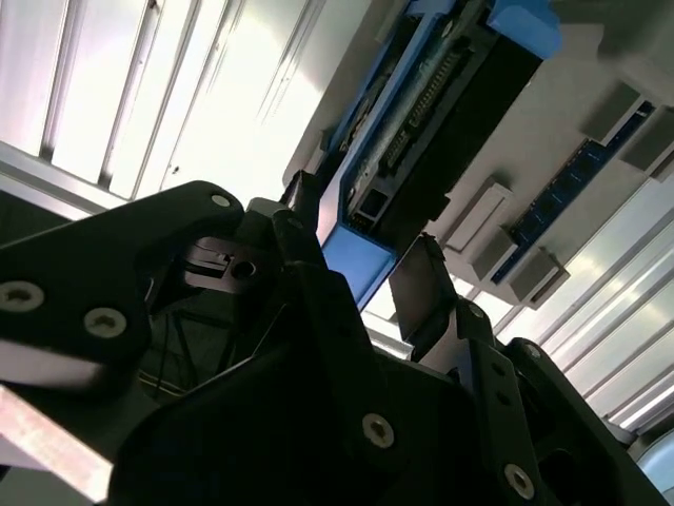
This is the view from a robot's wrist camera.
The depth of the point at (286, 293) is 3.6 inches.
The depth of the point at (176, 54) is 9.8 inches.
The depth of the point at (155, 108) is 10.4 inches.
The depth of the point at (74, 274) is 2.6 inches.
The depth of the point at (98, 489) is 2.2 inches.
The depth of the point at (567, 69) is 9.5 inches.
